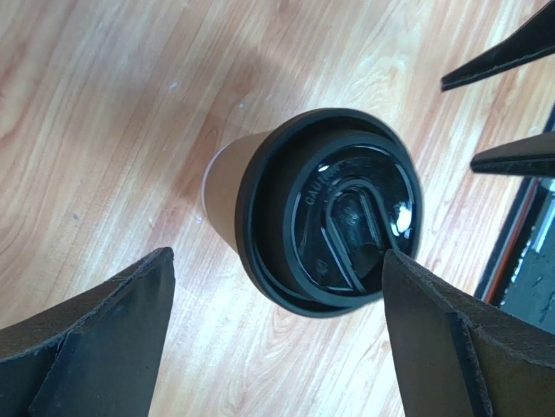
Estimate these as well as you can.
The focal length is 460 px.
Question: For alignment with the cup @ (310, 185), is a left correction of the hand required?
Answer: no

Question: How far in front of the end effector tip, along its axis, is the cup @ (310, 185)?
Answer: 33 mm

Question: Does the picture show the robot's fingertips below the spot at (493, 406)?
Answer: no

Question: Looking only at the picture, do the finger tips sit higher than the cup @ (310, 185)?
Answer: no

